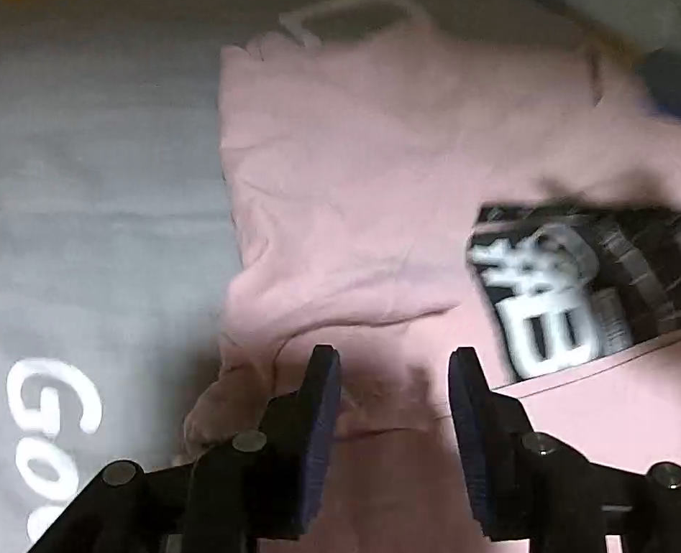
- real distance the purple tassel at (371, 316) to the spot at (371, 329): Can't see any purple tassel.
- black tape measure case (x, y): Not in the image.
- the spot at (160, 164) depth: 7.7 in.
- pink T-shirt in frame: YES.
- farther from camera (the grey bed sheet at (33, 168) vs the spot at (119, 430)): The grey bed sheet at (33, 168).
